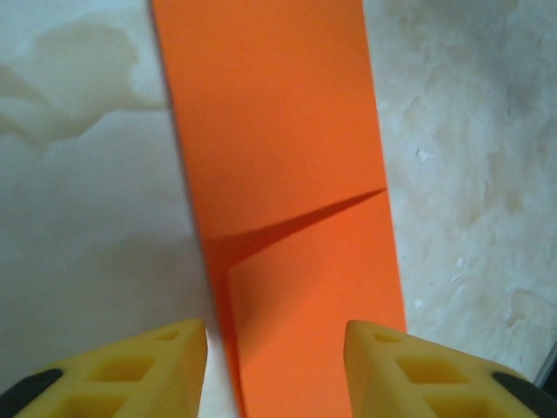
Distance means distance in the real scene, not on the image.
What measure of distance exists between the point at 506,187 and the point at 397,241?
132mm

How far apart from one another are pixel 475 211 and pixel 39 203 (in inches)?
8.97

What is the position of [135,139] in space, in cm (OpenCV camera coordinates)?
(-3.9, -2.1, 9.7)

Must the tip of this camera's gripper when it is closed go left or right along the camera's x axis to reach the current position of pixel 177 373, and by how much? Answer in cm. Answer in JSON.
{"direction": "left", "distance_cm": 2.0}

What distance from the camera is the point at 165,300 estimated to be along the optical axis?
10.3cm

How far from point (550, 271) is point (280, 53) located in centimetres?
31.3

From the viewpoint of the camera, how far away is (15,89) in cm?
8.1

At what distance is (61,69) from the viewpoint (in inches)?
3.41

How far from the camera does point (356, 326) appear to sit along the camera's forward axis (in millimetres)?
85

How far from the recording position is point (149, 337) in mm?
79

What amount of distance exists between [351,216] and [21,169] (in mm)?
116

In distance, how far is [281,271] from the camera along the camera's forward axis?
0.415 feet

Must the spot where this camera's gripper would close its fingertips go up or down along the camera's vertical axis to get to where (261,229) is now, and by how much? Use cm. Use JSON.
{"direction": "up", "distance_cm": 2.8}

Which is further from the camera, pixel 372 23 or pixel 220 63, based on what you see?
pixel 372 23

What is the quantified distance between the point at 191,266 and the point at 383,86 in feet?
0.40

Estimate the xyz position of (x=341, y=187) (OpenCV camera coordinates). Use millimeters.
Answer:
(29, -10, 145)

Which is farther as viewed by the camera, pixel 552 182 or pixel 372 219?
pixel 552 182

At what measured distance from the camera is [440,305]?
0.635ft

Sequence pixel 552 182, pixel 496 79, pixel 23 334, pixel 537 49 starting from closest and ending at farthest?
pixel 23 334
pixel 496 79
pixel 537 49
pixel 552 182

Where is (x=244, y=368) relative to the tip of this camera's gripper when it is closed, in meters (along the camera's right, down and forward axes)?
(-0.011, 0.020, 0.025)

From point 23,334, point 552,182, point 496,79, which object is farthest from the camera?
point 552,182

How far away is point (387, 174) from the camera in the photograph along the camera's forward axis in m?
0.16

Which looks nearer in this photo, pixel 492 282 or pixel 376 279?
pixel 376 279

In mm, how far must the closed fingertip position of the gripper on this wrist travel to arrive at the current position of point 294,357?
45

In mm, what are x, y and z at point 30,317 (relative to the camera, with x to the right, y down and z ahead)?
(-60, 26, 84)

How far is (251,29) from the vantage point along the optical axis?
0.12m

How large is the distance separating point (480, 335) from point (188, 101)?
23.2 centimetres
